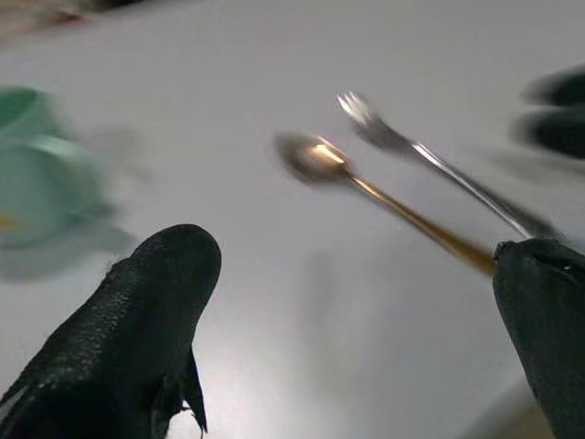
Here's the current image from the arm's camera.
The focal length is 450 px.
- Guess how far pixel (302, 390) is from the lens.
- 21.6 centimetres.
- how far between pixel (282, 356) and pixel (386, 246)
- 9.5 centimetres.
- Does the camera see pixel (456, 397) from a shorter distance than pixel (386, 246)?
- Yes.
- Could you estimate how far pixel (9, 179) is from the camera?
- 27.2 centimetres.
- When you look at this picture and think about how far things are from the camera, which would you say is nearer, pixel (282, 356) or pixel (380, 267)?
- Pixel (282, 356).
